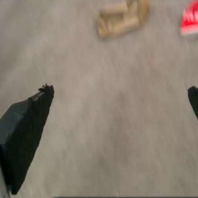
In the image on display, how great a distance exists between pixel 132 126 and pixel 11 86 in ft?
1.332

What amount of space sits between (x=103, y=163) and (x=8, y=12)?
2.123ft

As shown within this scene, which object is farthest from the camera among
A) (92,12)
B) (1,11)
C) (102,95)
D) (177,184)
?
(1,11)

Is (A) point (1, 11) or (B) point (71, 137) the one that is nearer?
(B) point (71, 137)

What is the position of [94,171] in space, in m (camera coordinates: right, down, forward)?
(-0.009, 0.128, 0.389)

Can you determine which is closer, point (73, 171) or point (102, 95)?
point (73, 171)

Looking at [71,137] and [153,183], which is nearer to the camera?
[153,183]

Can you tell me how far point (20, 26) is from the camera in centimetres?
65.6

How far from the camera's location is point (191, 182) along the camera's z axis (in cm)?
33.3

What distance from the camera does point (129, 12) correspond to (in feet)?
1.610

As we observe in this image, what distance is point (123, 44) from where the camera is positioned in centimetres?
50.4

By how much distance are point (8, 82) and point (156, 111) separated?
0.479 m

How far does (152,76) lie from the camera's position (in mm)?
441

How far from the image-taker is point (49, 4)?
2.186 ft

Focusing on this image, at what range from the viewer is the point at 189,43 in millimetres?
450

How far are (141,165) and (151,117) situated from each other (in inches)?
3.65

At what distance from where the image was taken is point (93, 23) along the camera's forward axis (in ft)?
1.866

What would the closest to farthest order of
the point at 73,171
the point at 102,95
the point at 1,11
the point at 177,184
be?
the point at 177,184 < the point at 73,171 < the point at 102,95 < the point at 1,11

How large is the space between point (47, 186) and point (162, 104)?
1.057ft

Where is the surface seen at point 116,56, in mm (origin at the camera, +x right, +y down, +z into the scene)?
(55, -99, 494)

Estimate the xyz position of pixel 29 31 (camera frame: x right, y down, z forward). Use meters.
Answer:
(-0.267, -0.197, 0.632)

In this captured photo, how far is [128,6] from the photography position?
1.591 feet

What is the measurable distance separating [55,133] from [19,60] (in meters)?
0.273
